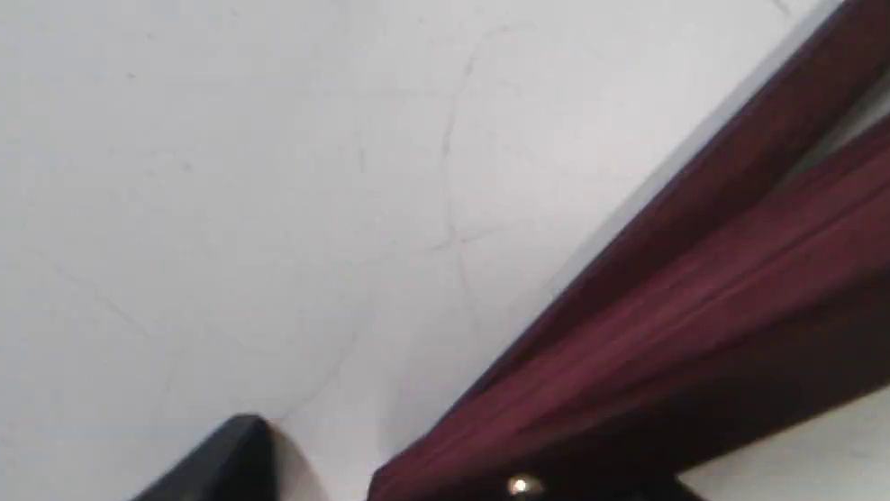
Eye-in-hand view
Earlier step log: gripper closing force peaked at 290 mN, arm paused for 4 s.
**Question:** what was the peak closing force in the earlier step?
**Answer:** 290 mN

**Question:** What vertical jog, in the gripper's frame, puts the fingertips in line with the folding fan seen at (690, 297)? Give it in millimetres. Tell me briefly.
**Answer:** Approximately 36 mm up.

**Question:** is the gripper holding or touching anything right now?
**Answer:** Can't tell for sure from this view.

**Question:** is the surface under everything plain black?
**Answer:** No, it's white with scuff marks.

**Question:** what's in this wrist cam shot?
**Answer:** A close, blurry view of a dark red folded object, possibly a partly opened folding fan, with a small shiny metal dot near its narrow end, on a scuffed white surface with a dark blurry shape at the bottom edge.

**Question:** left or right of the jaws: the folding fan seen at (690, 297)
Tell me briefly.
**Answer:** Confirmed: right.

